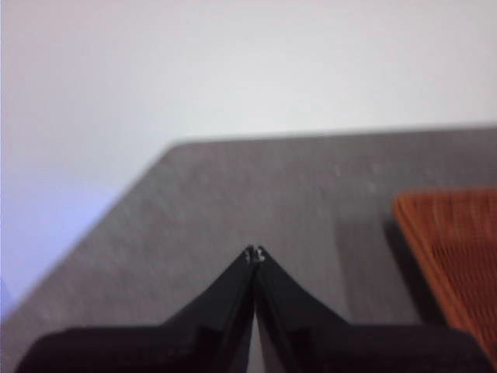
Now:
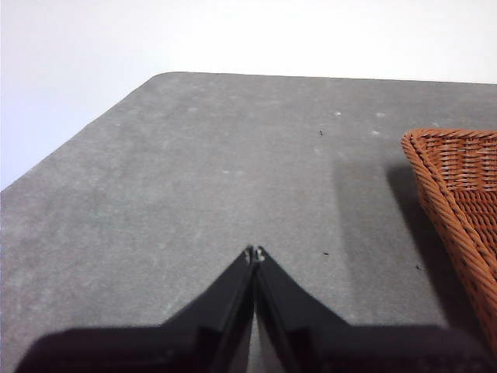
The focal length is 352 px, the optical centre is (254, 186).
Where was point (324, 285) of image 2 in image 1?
hidden
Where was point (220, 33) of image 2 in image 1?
[225, 105]
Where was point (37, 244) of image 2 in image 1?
hidden
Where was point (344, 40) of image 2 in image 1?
[337, 102]
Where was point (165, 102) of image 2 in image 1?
[180, 173]
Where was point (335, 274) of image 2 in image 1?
hidden
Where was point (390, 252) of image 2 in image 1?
[391, 307]
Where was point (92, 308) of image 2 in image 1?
out of view
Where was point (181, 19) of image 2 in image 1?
[189, 97]
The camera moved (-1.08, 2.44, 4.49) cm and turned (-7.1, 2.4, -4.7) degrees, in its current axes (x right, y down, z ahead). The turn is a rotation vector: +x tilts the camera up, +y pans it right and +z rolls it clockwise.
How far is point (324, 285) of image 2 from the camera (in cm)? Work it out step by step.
Match in image 1: hidden, so can't triangulate
Depth ≈ 26.8 cm
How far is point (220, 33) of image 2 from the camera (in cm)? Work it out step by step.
Match in image 1: (225, 105)
Lens distortion: small
Corrected for the turn = (225, 105) rotated by (7.1, -2.4, 4.7) degrees = (218, 54)
Shift in y = 54 - 33 = 21 px
Pixels from centre = 54 - 186 = -132 px
Depth = (focal length · move down - pixels from centre · move ahead) / shift = (352 · 2.44 - (-132) · 4.49) / 21 = (858.88 - (-592.68)) / 21 = 1451.56 / 21 = 69.1 cm
